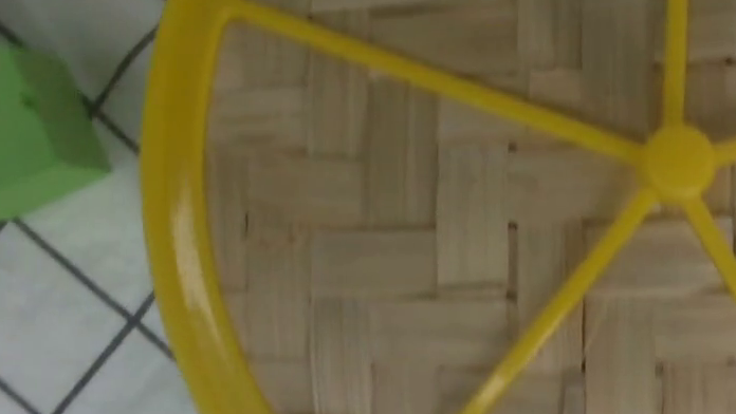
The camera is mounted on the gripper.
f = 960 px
Q: Is the point at (517, 400) or the point at (96, 4) the nearer one?
A: the point at (517, 400)
Q: Is the point at (483, 244) or the point at (26, 104) the nearer one?
A: the point at (483, 244)
Q: Is the point at (373, 371) or the point at (16, 306) the nearer one?
A: the point at (373, 371)
